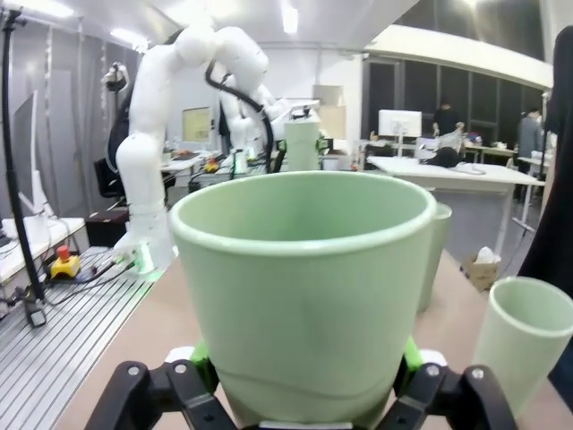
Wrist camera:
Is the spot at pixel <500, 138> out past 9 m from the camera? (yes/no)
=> No
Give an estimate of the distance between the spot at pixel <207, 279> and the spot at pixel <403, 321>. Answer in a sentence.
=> The straight-line distance between the spot at pixel <207, 279> and the spot at pixel <403, 321> is 0.05 m.
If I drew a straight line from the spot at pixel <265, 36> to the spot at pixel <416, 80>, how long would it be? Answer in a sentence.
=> As the crow flies, the spot at pixel <265, 36> to the spot at pixel <416, 80> is 2.84 m.
